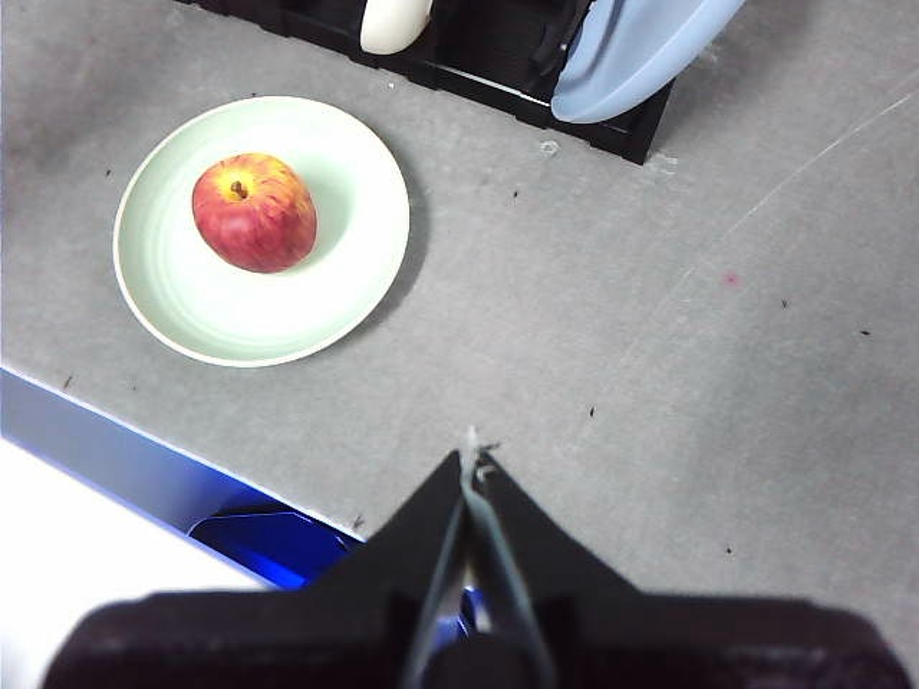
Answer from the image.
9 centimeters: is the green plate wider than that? Yes.
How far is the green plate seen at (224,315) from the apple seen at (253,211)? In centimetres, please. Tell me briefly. The distance is about 8.4 centimeters.
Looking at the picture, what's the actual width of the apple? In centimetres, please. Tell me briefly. 6.9 centimeters or so.
